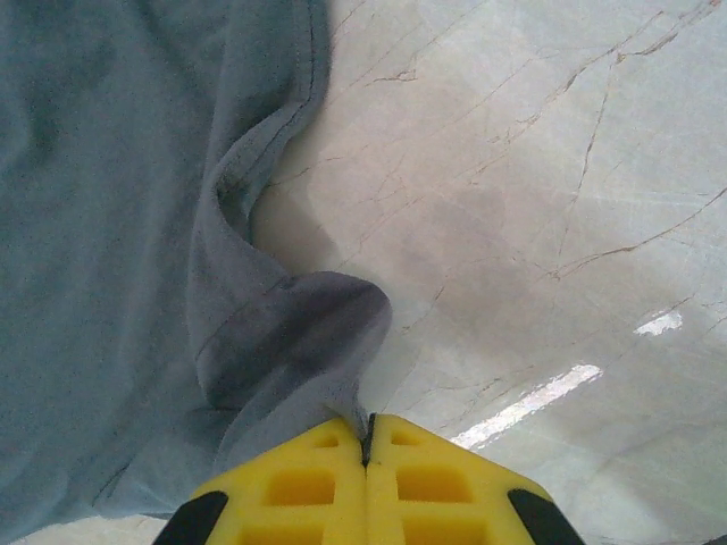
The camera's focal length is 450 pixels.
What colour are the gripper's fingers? The gripper's fingers are yellow.
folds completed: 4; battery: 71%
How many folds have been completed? 4 folds have been completed.
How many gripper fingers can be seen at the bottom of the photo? There are two gripper fingers.
Can you tell me whether the t-shirt at pixel (114,206) or point (435,147) is closer to the camera? Point (435,147)
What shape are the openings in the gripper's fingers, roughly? Roughly four-sided, with rounded corners
